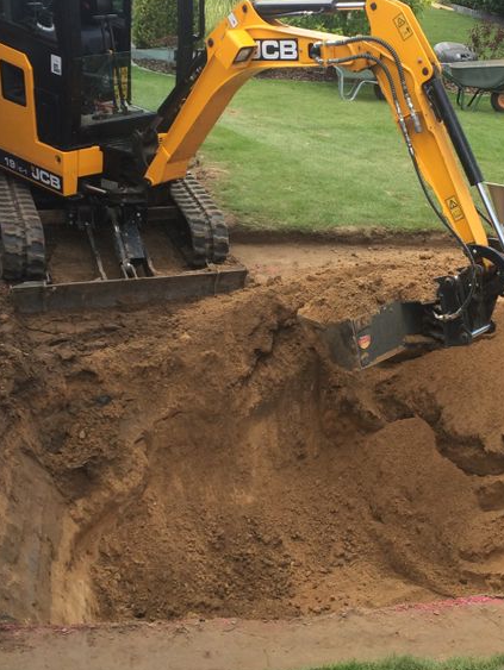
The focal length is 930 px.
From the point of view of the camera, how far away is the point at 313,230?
28.2ft

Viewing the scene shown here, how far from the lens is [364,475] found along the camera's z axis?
638cm

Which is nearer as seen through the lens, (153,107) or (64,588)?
(64,588)

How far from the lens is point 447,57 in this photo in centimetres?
1557

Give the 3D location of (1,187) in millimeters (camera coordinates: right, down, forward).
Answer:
(-2032, -1202, 7526)

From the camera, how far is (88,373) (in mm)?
6339

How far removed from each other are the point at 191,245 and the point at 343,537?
275cm

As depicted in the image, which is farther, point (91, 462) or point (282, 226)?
point (282, 226)

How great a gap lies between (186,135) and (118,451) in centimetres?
257

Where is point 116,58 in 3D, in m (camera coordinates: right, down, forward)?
(-1.09, -2.22, 7.36)

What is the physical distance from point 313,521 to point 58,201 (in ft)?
11.4

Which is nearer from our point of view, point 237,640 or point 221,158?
point 237,640

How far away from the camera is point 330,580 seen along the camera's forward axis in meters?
5.71

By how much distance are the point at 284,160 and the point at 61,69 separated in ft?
13.9

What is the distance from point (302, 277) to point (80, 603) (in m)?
3.25

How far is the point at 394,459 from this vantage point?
20.9ft

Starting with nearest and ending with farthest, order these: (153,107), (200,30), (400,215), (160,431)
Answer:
(160,431) < (200,30) < (400,215) < (153,107)

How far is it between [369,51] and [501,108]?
9492 mm

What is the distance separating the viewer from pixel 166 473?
611cm

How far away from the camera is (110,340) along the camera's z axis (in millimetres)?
6585

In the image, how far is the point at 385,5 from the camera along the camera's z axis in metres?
5.56

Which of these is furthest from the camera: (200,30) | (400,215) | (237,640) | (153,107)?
(153,107)

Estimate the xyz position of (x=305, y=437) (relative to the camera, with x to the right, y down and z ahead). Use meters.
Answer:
(0.38, 0.72, 6.64)
